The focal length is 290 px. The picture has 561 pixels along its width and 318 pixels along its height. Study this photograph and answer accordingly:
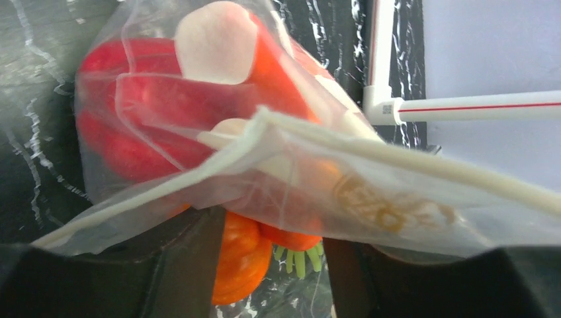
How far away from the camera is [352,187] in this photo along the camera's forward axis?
0.283ft

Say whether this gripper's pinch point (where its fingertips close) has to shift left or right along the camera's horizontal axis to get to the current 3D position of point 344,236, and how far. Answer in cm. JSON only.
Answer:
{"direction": "right", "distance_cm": 2.4}

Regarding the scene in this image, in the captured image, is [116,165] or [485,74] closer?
[116,165]

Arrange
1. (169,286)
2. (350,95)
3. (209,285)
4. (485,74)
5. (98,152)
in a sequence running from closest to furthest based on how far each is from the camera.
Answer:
(169,286) < (209,285) < (98,152) < (350,95) < (485,74)

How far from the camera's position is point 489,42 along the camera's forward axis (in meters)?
0.503

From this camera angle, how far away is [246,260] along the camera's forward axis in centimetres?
14.2

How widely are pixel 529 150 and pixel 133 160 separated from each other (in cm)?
67.2

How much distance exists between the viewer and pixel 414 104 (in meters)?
0.324

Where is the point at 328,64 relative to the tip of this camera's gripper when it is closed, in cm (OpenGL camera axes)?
(6.1, 12.5, -16.5)

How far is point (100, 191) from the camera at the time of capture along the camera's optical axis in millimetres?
144

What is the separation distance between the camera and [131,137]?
0.402 ft

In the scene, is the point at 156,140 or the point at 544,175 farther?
the point at 544,175

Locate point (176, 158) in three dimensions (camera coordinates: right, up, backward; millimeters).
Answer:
(-41, 2, -118)

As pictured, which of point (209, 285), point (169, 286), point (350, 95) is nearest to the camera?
point (169, 286)

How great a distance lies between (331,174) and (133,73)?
97mm

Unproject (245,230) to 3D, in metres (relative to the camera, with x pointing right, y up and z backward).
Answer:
(-0.015, -0.033, -0.139)

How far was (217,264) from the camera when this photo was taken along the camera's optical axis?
0.121 metres

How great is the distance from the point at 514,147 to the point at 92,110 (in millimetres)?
682

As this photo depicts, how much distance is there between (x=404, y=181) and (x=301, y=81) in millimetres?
56

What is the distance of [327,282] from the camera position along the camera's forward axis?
0.359 metres

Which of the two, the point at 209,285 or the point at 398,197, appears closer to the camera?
the point at 398,197

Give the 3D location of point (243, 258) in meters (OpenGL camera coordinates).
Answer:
(-0.016, -0.048, -0.140)

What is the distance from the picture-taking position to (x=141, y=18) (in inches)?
6.12

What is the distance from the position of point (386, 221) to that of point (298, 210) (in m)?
0.030

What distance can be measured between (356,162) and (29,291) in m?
0.075

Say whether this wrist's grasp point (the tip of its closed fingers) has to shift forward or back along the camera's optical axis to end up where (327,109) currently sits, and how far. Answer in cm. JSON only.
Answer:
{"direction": "back", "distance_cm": 3.8}

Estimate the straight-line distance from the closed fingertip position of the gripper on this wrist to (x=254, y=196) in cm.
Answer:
4.4
